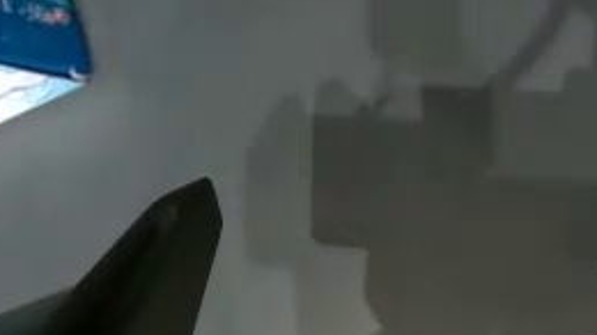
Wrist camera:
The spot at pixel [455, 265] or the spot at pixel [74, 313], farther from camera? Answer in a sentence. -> The spot at pixel [455, 265] is the more distant one.
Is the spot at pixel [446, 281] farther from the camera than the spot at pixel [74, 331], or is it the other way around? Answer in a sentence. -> The spot at pixel [446, 281] is deeper.
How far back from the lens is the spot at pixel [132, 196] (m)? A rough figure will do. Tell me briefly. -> Approximately 0.21m.
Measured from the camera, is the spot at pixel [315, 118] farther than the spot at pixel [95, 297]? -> Yes
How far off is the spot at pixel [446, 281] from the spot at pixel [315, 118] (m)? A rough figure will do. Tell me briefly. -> 0.05m
